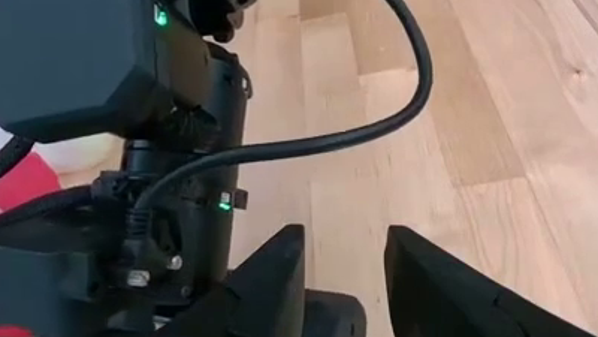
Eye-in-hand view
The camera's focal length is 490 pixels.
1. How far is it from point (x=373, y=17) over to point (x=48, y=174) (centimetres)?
Roughly 32.1 cm in a straight line.
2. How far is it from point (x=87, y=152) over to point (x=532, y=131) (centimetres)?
Roughly 35.5 cm in a straight line.
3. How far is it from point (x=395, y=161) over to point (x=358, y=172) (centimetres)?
Roughly 2.8 cm in a straight line.
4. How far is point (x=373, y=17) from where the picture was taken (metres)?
Roughly 0.474 m from the viewpoint.
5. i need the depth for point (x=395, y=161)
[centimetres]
I'd estimate 35.0 cm.
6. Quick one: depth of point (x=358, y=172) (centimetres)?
35.0 cm.
